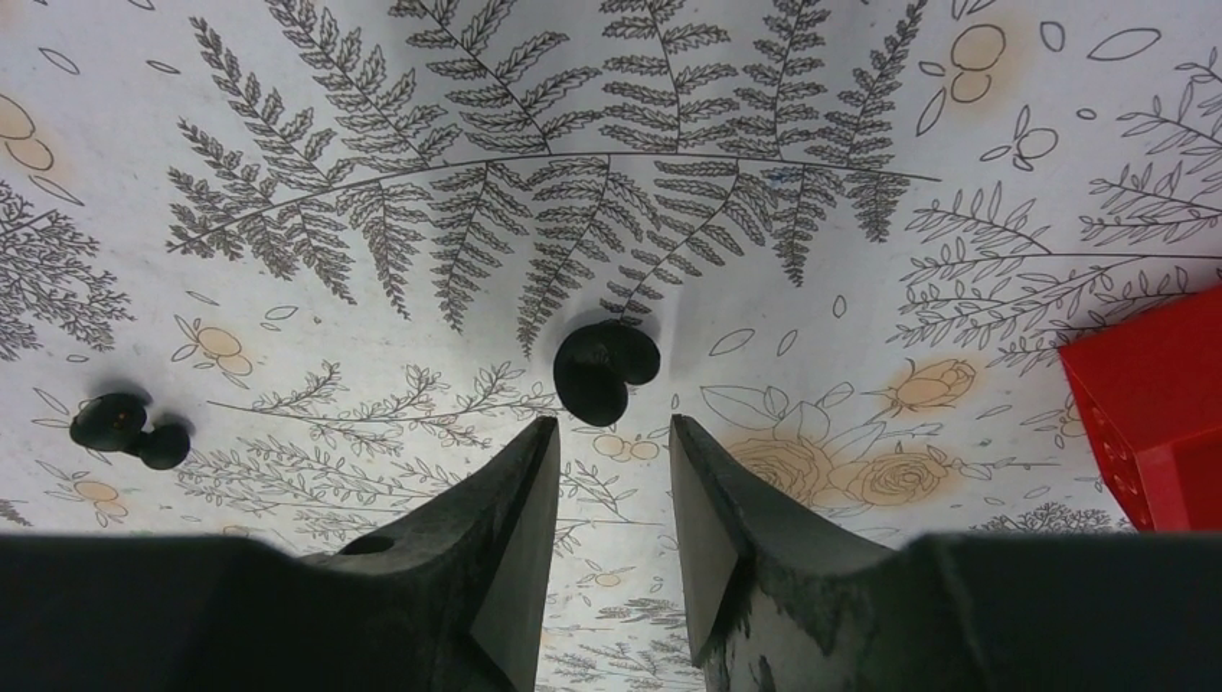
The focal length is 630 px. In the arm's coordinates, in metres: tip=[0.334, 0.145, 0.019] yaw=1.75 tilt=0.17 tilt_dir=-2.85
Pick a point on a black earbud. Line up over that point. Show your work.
Black earbud: at (608, 359)
Where the gripper would land: (614, 413)
Gap right in the picture: about -0.001 m
Gap up in the picture: about 0.012 m
Picture right, in the arm's axes = (cos(yaw), sin(yaw)) = (cos(1.75), sin(1.75)) = (-0.178, 0.984)
Picture up, in the arm's axes = (-sin(yaw), cos(yaw)) = (-0.984, -0.178)
Move = gap right * picture right + gap up * picture up = -0.001 * (-0.178, 0.984) + 0.012 * (-0.984, -0.178) = (-0.012, -0.003) m
Target = tip + move = (0.334, 0.145) + (-0.012, -0.003) = (0.322, 0.142) m
Distance to move = sqrt((-0.012)^2 + (-0.003)^2) = 0.012 m
Lined up before moving (within 0.02 m)? 0.012 < 0.02, so yes
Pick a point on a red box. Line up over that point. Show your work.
Red box: at (1143, 368)
Where the gripper would land: (614, 413)
Gap right in the picture: about 0.116 m
Gap up in the picture: about 0.020 m
Picture right, in the arm's axes = (cos(yaw), sin(yaw)) = (cos(1.75), sin(1.75)) = (-0.178, 0.984)
Picture up, in the arm's axes = (-sin(yaw), cos(yaw)) = (-0.984, -0.178)
Move = gap right * picture right + gap up * picture up = 0.116 * (-0.178, 0.984) + 0.020 * (-0.984, -0.178) = (-0.040, 0.111) m
Target = tip + move = (0.334, 0.145) + (-0.040, 0.111) = (0.294, 0.256) m
Distance to move = sqrt((-0.040)^2 + 0.111^2) = 0.118 m
Lined up before moving (within 0.02 m)? 0.118 >= 0.02, so no
